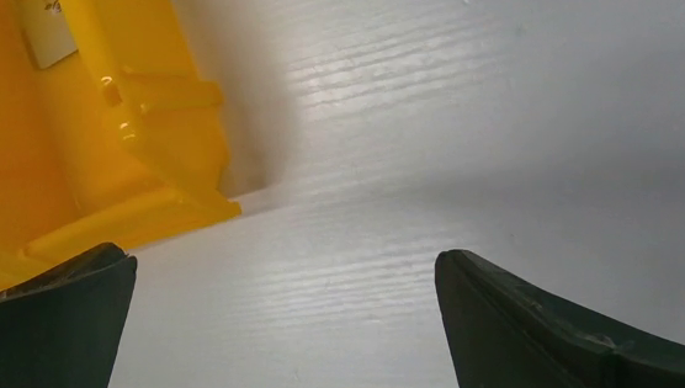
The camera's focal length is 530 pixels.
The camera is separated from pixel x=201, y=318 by 0.28 m.
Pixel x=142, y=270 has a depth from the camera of 0.28 m.
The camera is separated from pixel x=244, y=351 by 0.27 m.
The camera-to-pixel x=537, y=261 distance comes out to 0.22 m.
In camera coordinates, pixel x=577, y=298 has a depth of 0.22 m.
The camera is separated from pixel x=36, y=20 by 0.27 m.
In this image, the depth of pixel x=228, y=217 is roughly 0.24 m.
